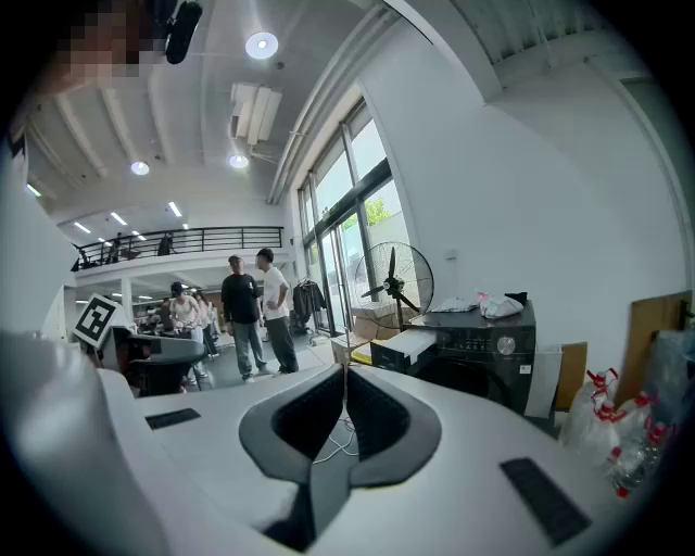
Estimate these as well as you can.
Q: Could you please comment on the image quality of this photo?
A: It is a wide fisheye view with dark, rounded corners and a slightly soft look.
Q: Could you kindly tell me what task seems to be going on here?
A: No clear task; the gripper appears empty
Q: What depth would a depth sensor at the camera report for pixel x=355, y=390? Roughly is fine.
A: 0.1 m
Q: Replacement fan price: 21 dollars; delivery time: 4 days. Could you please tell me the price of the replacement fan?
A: 21 dollars
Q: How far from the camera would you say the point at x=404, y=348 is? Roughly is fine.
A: 0.6 m
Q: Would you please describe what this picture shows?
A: A gripper with dark jaws is in the foreground of a bright, high-ceilinged room where people stand near tall windows, with a black fan, a dark front-loading machine, boxes and bottles to the right.
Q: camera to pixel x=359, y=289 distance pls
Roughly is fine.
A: 2.8 m
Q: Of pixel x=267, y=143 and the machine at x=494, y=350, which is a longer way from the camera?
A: Pixel x=267, y=143
